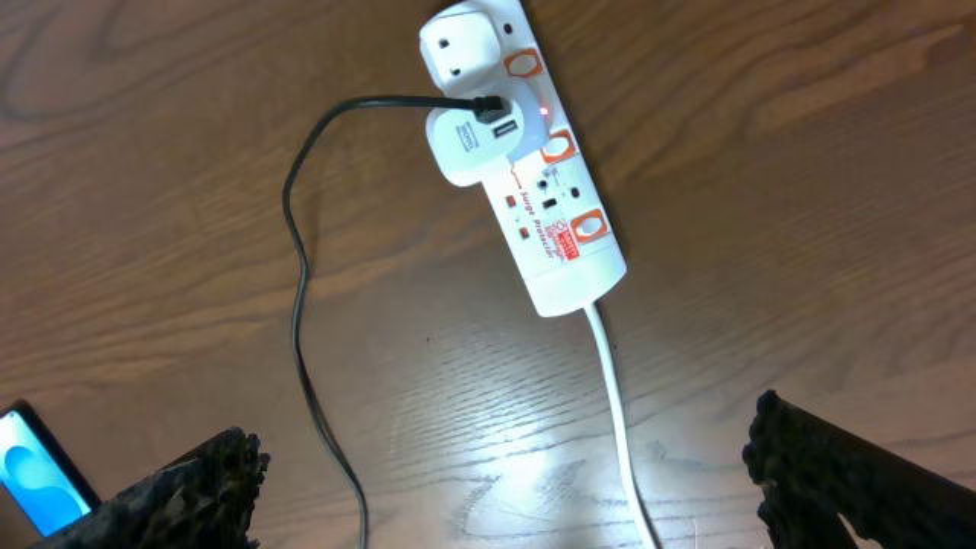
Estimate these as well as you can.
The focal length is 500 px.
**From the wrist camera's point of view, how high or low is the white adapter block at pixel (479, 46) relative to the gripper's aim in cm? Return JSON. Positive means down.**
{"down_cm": -7.1}

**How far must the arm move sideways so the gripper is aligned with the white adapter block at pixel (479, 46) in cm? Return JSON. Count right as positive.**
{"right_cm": -0.4}

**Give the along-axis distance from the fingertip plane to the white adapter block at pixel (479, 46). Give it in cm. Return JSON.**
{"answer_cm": 25.9}

